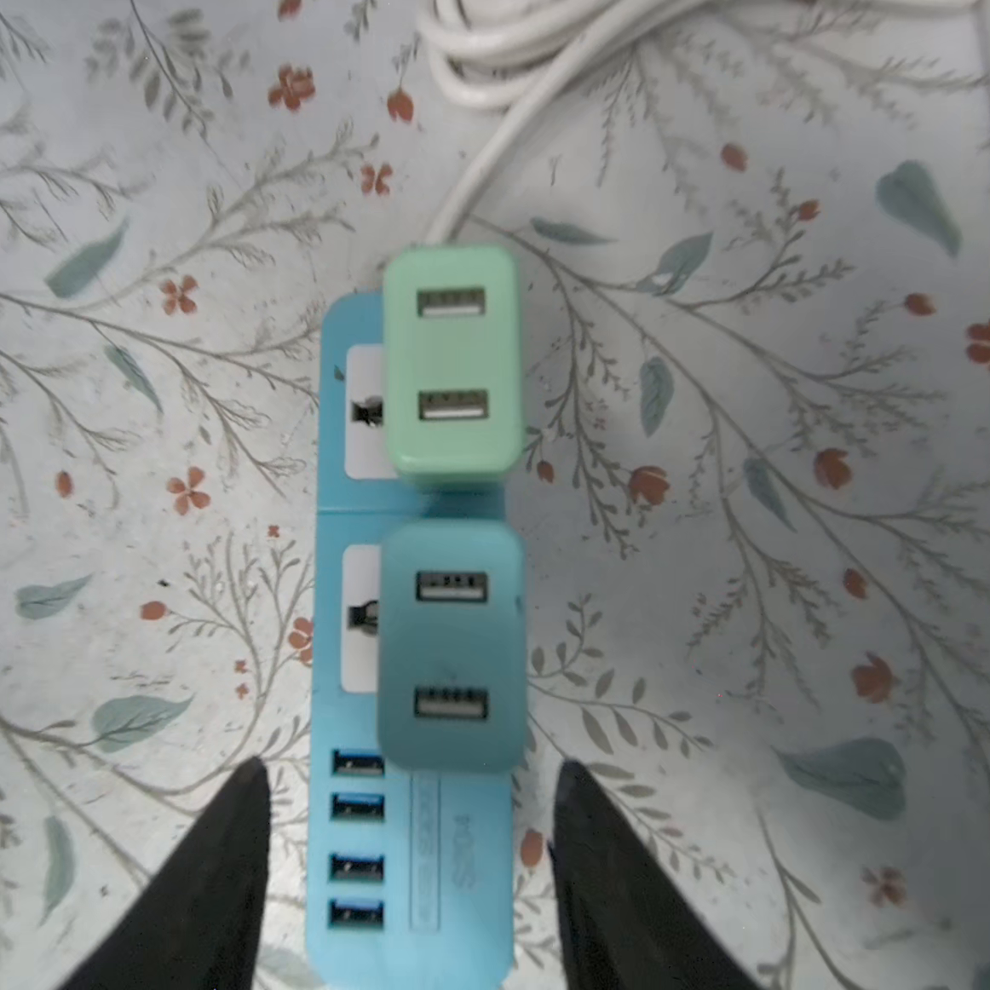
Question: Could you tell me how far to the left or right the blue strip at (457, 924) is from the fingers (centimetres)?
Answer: 1 centimetre to the right

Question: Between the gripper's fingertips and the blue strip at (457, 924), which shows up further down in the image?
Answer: the blue strip at (457, 924)

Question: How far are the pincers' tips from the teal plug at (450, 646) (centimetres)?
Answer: ~2 centimetres

